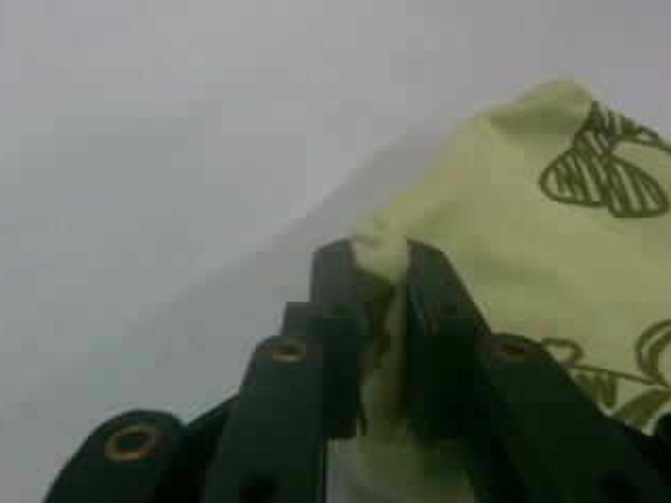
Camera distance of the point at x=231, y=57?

172 mm

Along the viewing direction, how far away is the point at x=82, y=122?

141 mm

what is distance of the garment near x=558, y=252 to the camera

140 mm

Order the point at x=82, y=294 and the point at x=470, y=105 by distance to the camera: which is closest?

the point at x=82, y=294

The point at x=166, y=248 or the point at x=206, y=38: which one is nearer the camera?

the point at x=166, y=248

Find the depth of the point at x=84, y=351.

107 mm

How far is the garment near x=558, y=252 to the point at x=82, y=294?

135 mm

